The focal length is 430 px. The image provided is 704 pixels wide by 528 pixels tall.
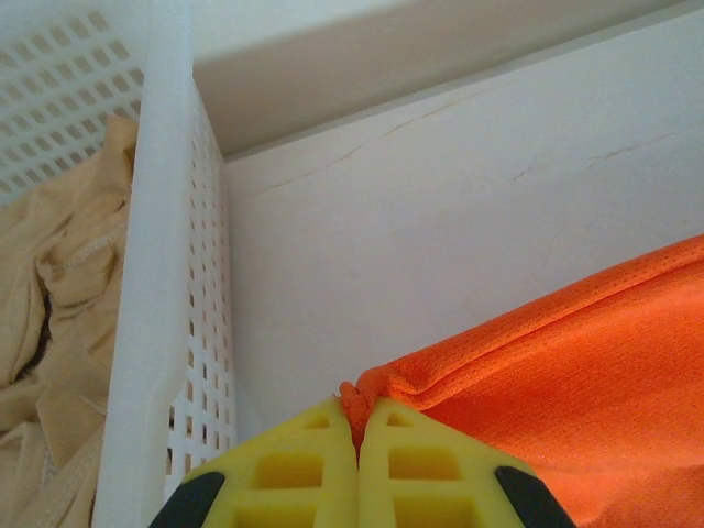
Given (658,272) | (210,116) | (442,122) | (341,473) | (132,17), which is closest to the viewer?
(341,473)

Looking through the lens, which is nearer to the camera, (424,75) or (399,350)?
(399,350)

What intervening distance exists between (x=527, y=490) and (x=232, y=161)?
26.1 centimetres

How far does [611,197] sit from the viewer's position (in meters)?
0.18

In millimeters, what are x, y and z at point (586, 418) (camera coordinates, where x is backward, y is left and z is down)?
(-159, -87, 58)

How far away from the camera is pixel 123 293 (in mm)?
96

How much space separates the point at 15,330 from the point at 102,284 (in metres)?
0.05

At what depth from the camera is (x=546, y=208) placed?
19.0cm

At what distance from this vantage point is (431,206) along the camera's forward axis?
20.7 centimetres

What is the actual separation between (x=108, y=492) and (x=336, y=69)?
9.12 inches

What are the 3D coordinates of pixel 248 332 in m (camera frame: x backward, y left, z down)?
(-0.205, 0.050, 0.033)

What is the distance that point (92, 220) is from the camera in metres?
0.22

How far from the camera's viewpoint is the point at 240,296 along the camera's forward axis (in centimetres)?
21.6

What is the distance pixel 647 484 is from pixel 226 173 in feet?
0.81

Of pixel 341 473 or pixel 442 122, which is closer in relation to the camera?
pixel 341 473

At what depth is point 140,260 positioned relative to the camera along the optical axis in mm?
99

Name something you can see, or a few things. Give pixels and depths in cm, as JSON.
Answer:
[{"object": "white perforated basket", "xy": [165, 275], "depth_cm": 9.6}]

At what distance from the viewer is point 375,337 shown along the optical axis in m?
0.19
